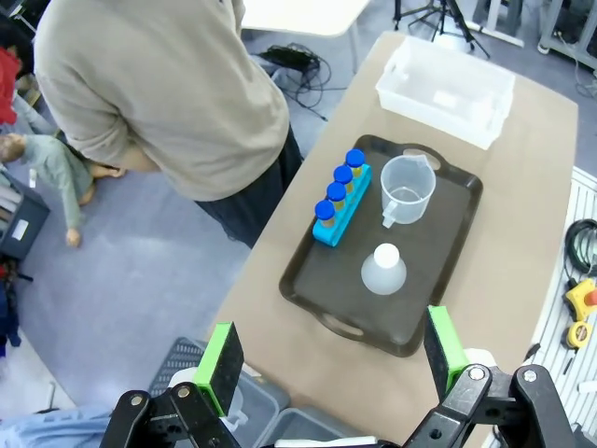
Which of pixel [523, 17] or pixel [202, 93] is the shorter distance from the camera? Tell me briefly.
That's pixel [202, 93].

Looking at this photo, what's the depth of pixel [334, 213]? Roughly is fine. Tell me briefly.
About 58 cm.

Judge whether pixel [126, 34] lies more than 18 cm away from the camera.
yes

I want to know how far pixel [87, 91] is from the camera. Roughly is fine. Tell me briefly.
About 43 cm from the camera.

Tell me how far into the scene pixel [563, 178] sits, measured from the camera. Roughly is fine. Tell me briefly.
I'd estimate 61 cm.

